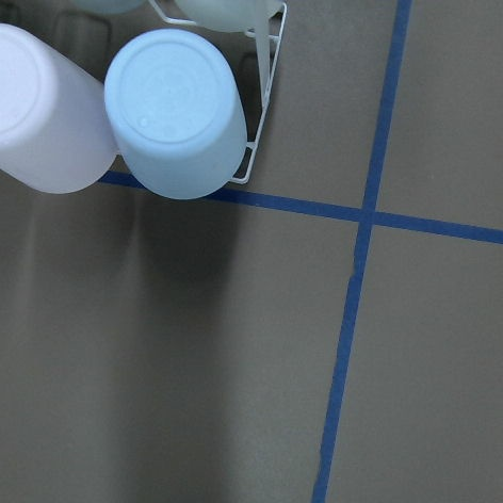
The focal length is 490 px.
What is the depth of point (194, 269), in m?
0.370
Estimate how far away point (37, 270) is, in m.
0.377
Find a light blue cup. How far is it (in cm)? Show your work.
Location: (173, 103)
Opposite edges: (115, 134), (236, 94)
Apparent size = √((236 - 115)² + (134 - 94)²) = 127 px
Real size ≈ 5.5 cm
Depth = focal length × real size / apparent size = 490 × 5.5 / 127 = 21.2 cm
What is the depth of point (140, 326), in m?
0.373
